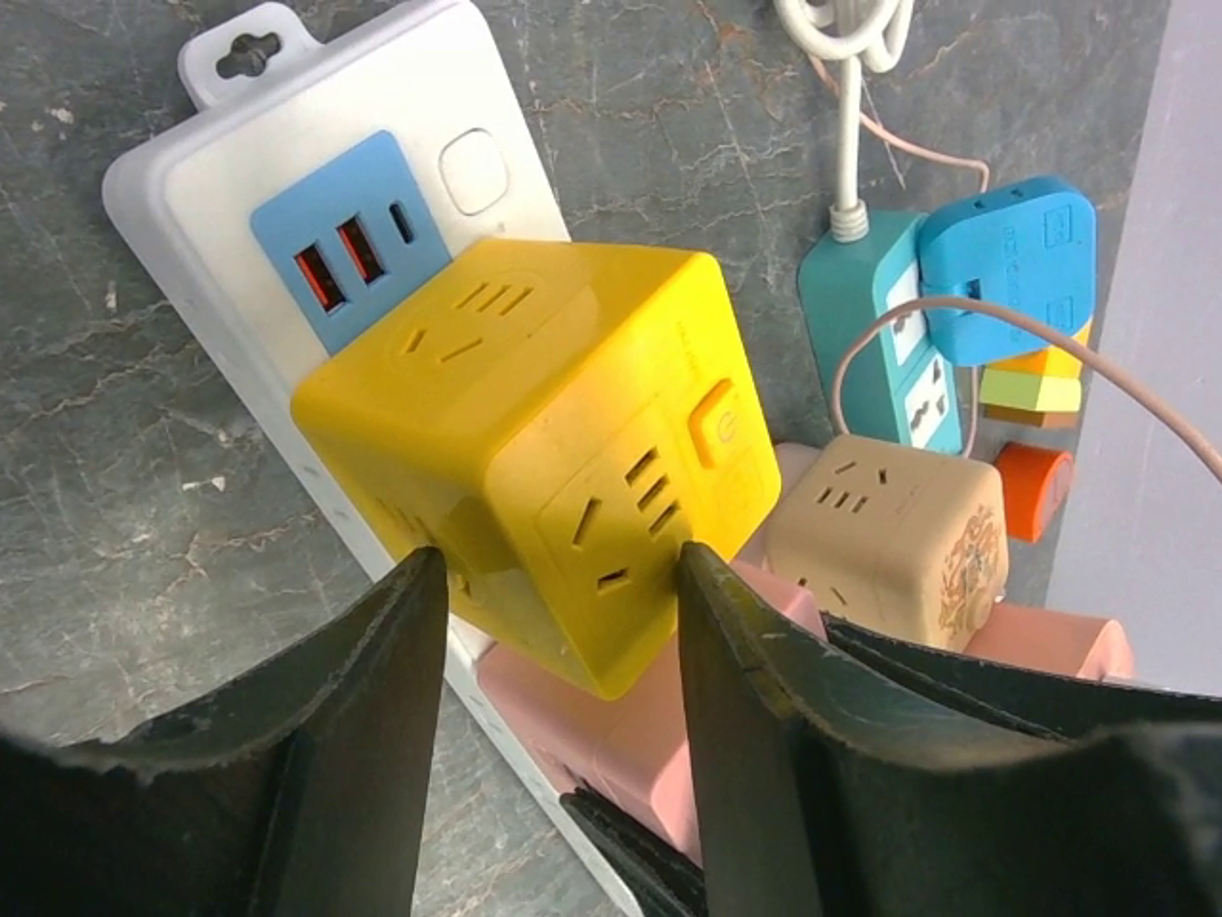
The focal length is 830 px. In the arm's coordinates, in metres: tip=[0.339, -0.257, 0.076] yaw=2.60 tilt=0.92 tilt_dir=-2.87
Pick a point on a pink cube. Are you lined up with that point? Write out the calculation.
Pink cube: pixel (602, 744)
Going straight down, the gripper lands at: (556, 564)
Offset right in the image ≈ 0.012 m
Offset up in the image ≈ -0.043 m
Image right, in the arm's axes = (cos(yaw), sin(yaw)) = (cos(2.60), sin(2.60)) = (-0.857, 0.516)
Image up, in the arm's axes = (-sin(yaw), cos(yaw)) = (-0.516, -0.857)
Move = offset right · image right + offset up · image up = 0.012 · (-0.857, 0.516) + (-0.043) · (-0.516, -0.857) = (0.012, 0.043) m
Goal = tip + move = (0.339, -0.257) + (0.012, 0.043) = (0.351, -0.214) m
Length of the move = √(0.012² + 0.043²) = 0.045 m
Lined up (within 0.02 m)? 0.045 ≥ 0.02, so no
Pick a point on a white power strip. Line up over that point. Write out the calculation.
White power strip: pixel (348, 163)
Going straight down, the gripper lands at: (556, 564)
Offset right in the image ≈ -0.014 m
Offset up in the image ≈ 0.071 m
Image right, in the arm's axes = (cos(yaw), sin(yaw)) = (cos(2.60), sin(2.60)) = (-0.857, 0.516)
Image up, in the arm's axes = (-sin(yaw), cos(yaw)) = (-0.516, -0.857)
Move = offset right · image right + offset up · image up = -0.014 · (-0.857, 0.516) + 0.071 · (-0.516, -0.857) = (-0.025, -0.068) m
Goal = tip + move = (0.339, -0.257) + (-0.025, -0.068) = (0.314, -0.325) m
Length of the move = √((-0.025)² + (-0.068)²) = 0.072 m
Already lined up (within 0.02 m)? 0.072 ≥ 0.02, so no
